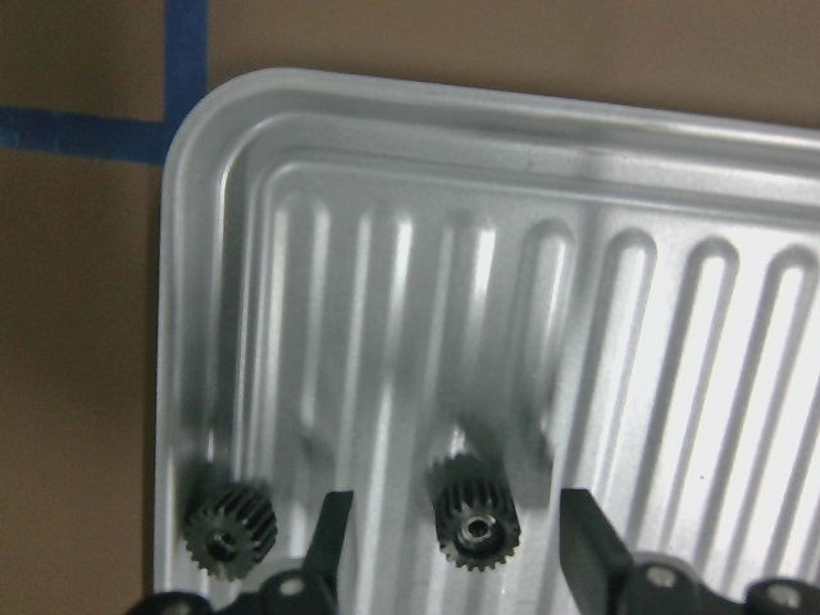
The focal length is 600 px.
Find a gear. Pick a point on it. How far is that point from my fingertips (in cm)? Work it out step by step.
Where the fingertips would meet: at (456, 522), depth ≈ 16.0 cm
Gear: at (228, 532), depth ≈ 15.1 cm
Forward = object depth - fingertip depth = 15.1 - 16.0 = -0.9 cm
Right of the fingertips ≈ -5.8 cm
Down from the fingertips ≈ -0.1 cm
Distance = sqrt(forward^2 + right^2 + down^2) = sqrt((-0.9)^2 + (-5.8)^2 + (-0.1)^2) = 5.9 cm
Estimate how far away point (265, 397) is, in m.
0.16
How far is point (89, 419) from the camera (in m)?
0.16
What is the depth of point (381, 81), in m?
0.13
